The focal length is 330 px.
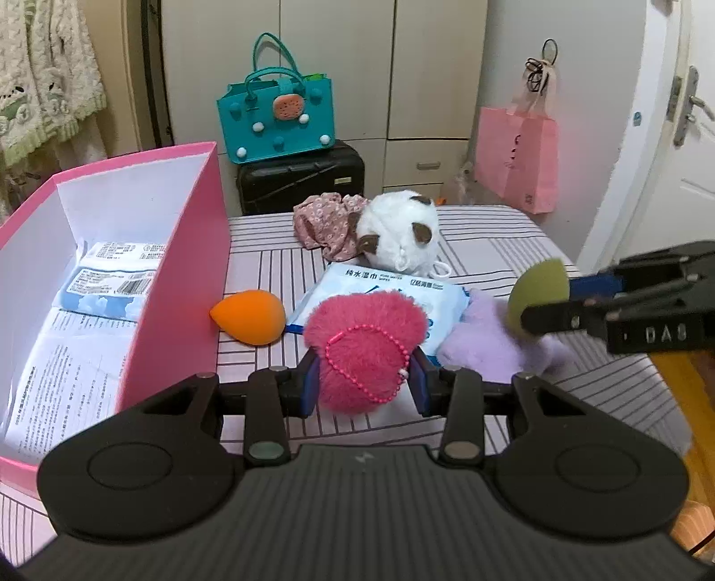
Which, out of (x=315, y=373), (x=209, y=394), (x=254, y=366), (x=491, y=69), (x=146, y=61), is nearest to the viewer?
(x=209, y=394)

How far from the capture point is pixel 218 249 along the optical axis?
0.894ft

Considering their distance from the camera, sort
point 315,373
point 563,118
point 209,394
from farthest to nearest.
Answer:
point 563,118, point 315,373, point 209,394

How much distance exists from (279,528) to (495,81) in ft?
4.150

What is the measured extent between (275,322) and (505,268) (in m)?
0.240

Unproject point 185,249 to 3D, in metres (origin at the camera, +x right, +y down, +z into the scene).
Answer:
(-0.102, -0.016, 0.175)

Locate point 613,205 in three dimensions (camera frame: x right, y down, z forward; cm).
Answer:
(61.9, -17.5, 63.2)

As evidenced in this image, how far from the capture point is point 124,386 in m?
0.089

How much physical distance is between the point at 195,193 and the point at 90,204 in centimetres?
19.1

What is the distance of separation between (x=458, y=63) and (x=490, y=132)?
305 mm

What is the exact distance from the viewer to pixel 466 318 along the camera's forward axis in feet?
0.782

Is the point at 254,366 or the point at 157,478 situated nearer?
the point at 157,478

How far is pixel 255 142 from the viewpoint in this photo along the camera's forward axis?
80.1cm

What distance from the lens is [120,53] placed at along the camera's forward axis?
68.3 centimetres

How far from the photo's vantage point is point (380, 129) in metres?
1.059

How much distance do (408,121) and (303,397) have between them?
113.4 cm

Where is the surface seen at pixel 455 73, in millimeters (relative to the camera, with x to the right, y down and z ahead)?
(329, -710, 975)

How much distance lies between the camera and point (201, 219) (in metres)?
0.215

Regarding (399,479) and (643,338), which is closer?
(399,479)

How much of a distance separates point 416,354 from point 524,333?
9.6 centimetres

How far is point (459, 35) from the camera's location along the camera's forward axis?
88.1cm

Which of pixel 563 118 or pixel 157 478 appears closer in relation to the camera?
pixel 157 478

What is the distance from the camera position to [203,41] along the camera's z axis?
27.70 inches
